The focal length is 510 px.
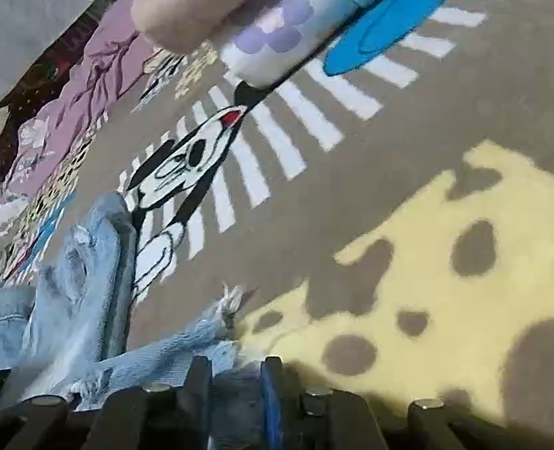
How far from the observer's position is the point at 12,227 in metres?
1.220

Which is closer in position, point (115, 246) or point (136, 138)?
point (115, 246)

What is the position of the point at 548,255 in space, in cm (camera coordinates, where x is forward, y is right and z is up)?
(11.7, 7.0, -0.7)

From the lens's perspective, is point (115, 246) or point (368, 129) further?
point (115, 246)

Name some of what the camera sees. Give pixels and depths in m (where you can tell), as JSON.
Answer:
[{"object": "blanket", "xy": [545, 94], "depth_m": 0.155}, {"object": "jeans", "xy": [77, 305]}, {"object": "frayed hem", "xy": [198, 341], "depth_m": 0.187}]

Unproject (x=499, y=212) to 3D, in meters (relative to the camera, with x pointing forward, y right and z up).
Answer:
(0.139, 0.066, 0.004)

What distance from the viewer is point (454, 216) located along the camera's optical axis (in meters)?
0.153

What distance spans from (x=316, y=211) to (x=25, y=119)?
1499 mm

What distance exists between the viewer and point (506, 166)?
14.9cm

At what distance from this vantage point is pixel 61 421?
0.079 m

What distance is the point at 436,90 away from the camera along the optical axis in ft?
0.679

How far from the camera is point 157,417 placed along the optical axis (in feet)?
0.290

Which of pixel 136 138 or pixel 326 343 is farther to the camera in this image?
pixel 136 138

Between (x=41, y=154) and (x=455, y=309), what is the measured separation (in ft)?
4.289

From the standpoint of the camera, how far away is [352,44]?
30.3 centimetres

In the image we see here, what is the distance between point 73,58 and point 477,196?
169.2 centimetres

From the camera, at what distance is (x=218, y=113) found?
42.5 centimetres

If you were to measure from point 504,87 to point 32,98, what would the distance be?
164.1cm
